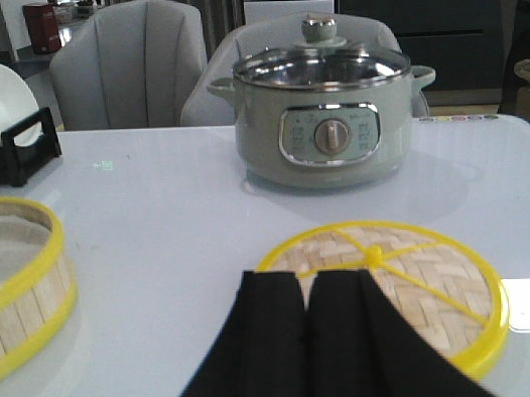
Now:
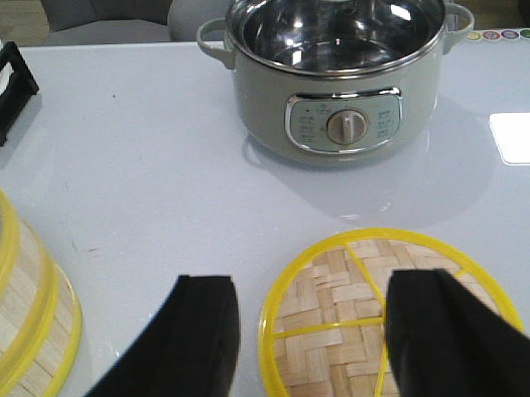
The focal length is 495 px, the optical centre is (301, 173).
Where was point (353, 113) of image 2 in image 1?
[336, 122]
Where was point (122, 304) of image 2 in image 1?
[118, 282]
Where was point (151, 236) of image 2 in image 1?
[151, 238]
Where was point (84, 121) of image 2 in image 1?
[98, 172]
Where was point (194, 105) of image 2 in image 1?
[199, 161]
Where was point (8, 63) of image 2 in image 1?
[40, 123]
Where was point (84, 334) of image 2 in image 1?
[78, 302]
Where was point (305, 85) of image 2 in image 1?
[296, 98]
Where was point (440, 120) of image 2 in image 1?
[418, 165]
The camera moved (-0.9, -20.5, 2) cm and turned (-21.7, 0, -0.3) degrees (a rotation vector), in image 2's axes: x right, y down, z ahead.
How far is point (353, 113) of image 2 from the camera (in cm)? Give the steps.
In image 1: (336, 122)
Lens distortion: small
With the camera's turn undone = (336, 122) rotated by (21.7, 0, 0.3) degrees = (341, -85)
Parallax in y = -85 − 113 = -198 px
Pixels from centre = -85 − 173 = -258 px
Depth = (focal length × move down − pixels from centre × move ahead) ÷ parallax = (495 × (-20.5) − (-258) × 2) ÷ (-198) = (-10147.5 − (-516)) ÷ (-198) = -9631.5 ÷ (-198) = 48.6 cm
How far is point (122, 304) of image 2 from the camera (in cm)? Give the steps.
In image 1: (118, 282)
Lens distortion: small
With the camera's turn undone = (118, 282) rotated by (21.7, 0, 0.3) degrees = (120, 91)
Parallax in y = 91 − 304 = -213 px
Pixels from centre = 91 − 173 = -82 px
Depth = (focal length × move down − pixels from centre × move ahead) ÷ parallax = (495 × (-20.5) − (-82) × 2) ÷ (-213) = (-10147.5 − (-164)) ÷ (-213) = -9983.5 ÷ (-213) = 46.9 cm
